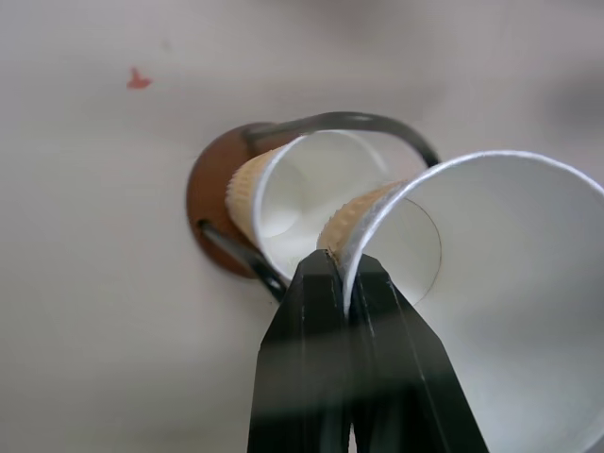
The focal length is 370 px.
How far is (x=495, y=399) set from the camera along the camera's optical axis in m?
0.103

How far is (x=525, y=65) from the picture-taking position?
0.356 metres

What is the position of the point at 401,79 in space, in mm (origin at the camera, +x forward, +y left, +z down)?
(298, -84, -118)

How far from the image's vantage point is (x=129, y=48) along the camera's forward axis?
21.8 centimetres

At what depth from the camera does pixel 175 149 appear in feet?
0.772

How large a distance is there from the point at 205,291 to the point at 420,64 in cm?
24.6

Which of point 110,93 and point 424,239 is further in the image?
point 110,93

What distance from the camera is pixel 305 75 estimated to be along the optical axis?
0.264 m

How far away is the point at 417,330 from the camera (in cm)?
6.6

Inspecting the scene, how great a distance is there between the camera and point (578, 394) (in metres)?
0.093

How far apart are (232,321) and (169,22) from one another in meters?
0.199

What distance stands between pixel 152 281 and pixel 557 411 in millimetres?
216

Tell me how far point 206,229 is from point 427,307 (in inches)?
5.90

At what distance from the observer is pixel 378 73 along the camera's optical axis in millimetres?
288

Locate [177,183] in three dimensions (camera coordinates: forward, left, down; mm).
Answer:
(238, 76, -28)

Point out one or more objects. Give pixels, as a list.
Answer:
- wire cup holder [212,202]

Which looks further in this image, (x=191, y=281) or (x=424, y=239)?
(x=191, y=281)

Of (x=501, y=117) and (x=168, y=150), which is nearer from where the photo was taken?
(x=168, y=150)
